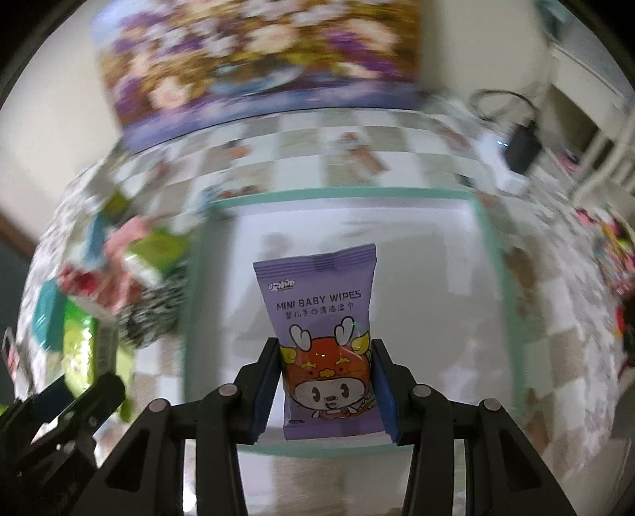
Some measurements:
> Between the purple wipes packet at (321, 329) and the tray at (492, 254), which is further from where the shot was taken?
the tray
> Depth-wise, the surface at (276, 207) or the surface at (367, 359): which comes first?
the surface at (367, 359)
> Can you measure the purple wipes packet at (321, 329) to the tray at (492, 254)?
~8.1 in
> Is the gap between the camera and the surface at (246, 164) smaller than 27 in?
yep
